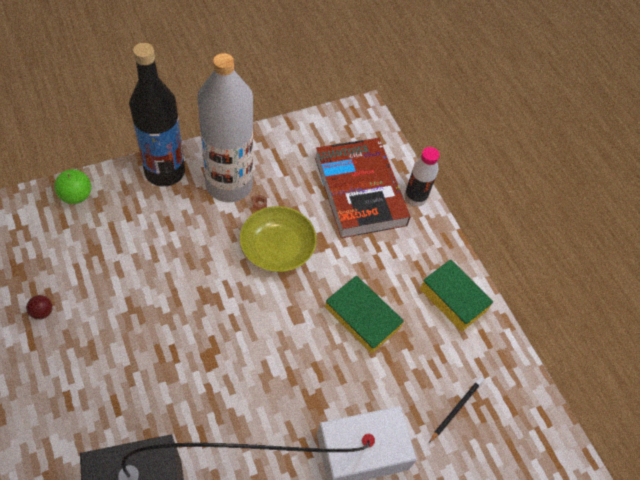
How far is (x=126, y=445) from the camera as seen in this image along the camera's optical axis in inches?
34.90

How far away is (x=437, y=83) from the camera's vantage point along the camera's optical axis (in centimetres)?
279.9

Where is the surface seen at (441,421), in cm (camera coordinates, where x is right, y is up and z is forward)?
(19.2, -28.7, 109.2)

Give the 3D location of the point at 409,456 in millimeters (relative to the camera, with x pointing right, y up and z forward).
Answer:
(129, -312, 994)

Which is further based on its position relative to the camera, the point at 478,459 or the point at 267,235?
the point at 267,235

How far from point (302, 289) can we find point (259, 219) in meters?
0.154

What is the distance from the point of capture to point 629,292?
7.743ft

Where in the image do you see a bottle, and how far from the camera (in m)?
(422, 177), 1.228 m

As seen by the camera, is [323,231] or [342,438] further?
[323,231]

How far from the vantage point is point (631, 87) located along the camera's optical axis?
2.883 metres

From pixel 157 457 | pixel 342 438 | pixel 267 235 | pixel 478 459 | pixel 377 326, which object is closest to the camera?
pixel 157 457

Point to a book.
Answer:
(361,187)

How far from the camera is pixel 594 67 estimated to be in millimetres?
2927

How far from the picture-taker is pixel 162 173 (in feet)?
4.085

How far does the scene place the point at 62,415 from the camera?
104.7 cm

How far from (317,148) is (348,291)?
1.002 feet

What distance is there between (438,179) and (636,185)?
2.503 ft

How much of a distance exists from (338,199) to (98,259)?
1.426 feet

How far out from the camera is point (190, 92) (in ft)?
8.733
